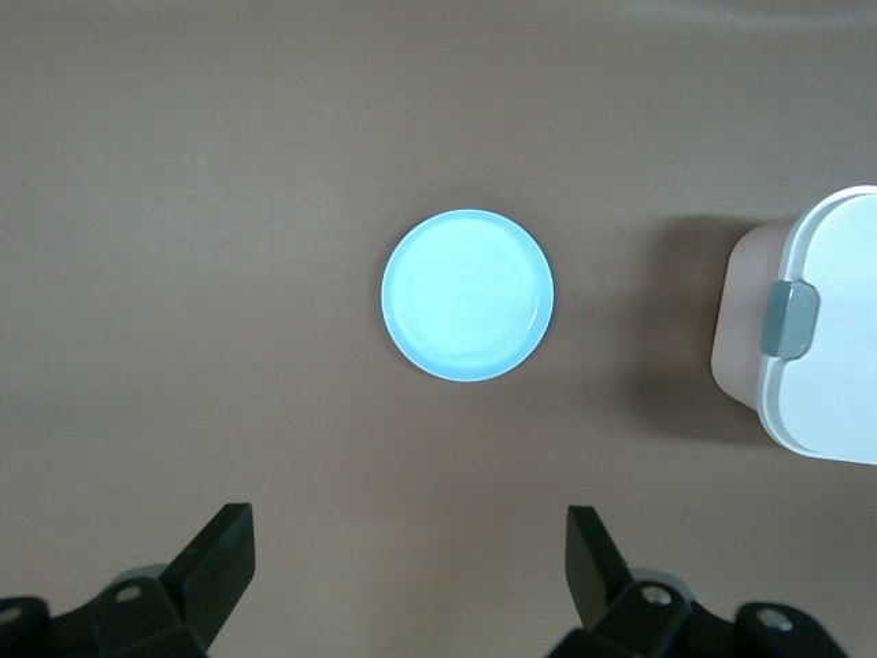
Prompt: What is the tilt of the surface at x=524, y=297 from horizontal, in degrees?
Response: 9 deg.

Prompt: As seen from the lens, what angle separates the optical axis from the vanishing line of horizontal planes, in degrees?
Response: 83 deg.

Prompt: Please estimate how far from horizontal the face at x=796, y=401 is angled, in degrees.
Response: 6 deg.

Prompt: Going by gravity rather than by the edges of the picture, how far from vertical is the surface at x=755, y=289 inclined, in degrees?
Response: 9 deg.

